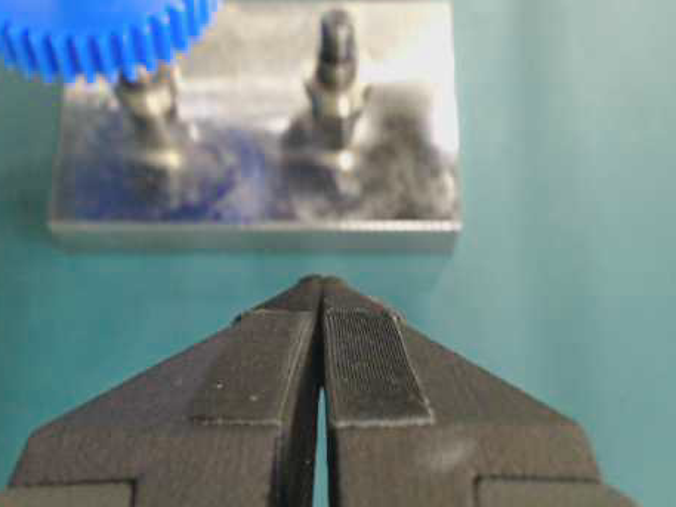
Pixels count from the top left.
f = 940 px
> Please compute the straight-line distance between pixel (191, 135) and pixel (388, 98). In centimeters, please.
around 7.6 cm
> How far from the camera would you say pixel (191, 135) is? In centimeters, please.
around 35.3 cm
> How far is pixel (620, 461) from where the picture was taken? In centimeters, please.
around 32.6 cm
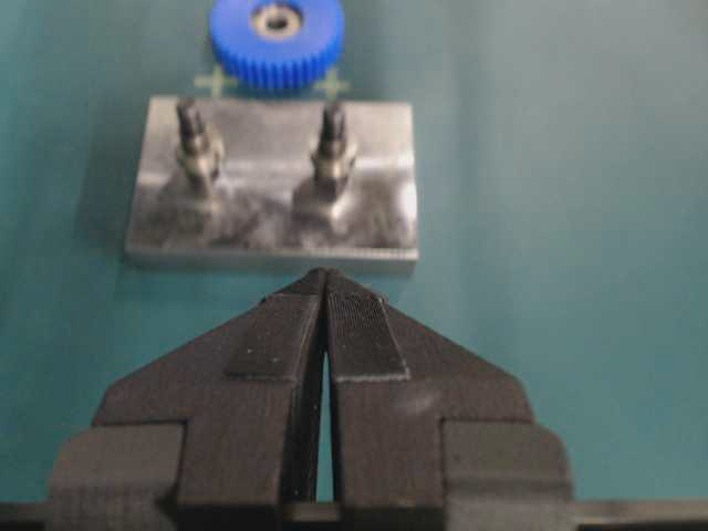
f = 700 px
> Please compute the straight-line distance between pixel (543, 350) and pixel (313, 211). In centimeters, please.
around 13.8 cm
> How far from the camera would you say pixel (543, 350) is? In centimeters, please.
around 35.9 cm
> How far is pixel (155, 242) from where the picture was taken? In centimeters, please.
around 35.8 cm
